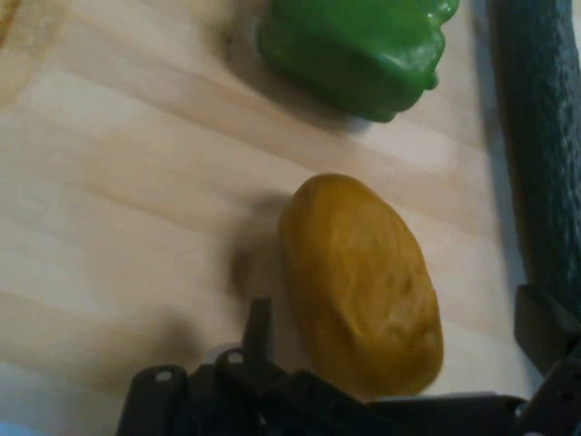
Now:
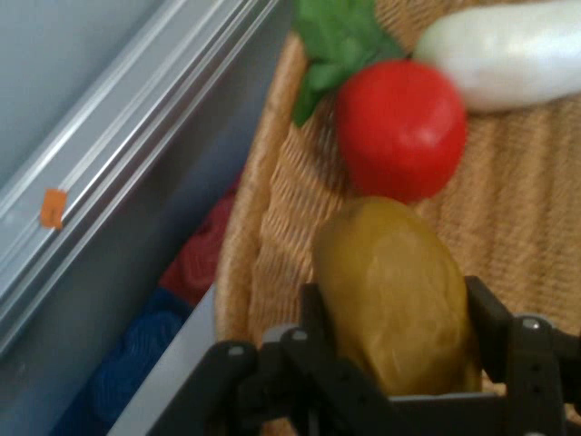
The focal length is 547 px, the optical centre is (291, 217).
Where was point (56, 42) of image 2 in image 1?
out of view
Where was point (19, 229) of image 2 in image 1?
out of view
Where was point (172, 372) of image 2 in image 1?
out of view
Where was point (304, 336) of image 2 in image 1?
on the gripper
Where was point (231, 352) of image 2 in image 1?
on the gripper
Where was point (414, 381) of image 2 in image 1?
moved
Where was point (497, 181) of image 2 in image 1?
out of view
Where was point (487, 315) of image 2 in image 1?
on the gripper
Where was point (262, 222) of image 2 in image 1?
out of view
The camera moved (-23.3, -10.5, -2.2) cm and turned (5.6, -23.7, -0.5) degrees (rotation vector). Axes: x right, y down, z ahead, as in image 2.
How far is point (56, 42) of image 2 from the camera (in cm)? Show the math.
In image 1: out of view, so can't triangulate
Depth ≈ 39.8 cm
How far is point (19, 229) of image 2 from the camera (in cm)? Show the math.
In image 1: out of view, so can't triangulate
Depth ≈ 37.3 cm
